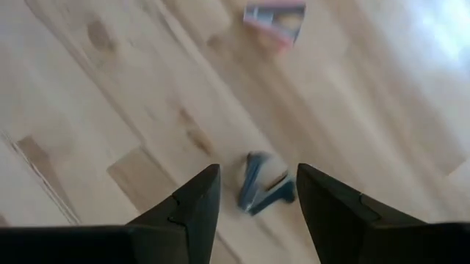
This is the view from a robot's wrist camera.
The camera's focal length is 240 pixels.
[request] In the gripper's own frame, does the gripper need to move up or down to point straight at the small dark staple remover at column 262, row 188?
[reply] Down.
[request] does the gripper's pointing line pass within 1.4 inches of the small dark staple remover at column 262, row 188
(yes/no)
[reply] No.
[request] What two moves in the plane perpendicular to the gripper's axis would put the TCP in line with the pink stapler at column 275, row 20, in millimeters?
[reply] Right 22 millimeters and up 74 millimeters.
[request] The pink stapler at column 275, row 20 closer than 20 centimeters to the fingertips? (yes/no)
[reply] Yes.
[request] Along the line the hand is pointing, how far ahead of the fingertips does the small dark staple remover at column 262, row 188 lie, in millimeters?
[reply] 93 millimeters.
